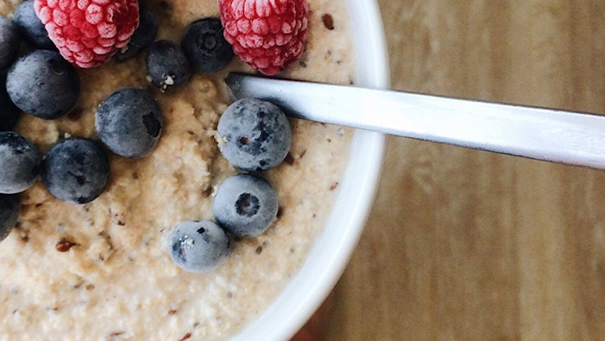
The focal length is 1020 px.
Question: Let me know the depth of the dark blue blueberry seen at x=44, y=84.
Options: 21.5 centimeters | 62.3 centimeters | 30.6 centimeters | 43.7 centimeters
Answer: 21.5 centimeters

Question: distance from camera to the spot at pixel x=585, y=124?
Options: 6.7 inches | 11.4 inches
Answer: 6.7 inches

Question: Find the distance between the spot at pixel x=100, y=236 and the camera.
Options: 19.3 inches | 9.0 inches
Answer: 9.0 inches

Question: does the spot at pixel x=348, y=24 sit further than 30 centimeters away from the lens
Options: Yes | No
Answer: No

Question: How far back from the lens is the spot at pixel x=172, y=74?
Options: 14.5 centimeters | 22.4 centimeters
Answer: 22.4 centimeters

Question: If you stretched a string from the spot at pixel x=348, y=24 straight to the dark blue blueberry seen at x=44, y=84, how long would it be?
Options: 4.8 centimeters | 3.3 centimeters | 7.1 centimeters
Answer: 7.1 centimeters

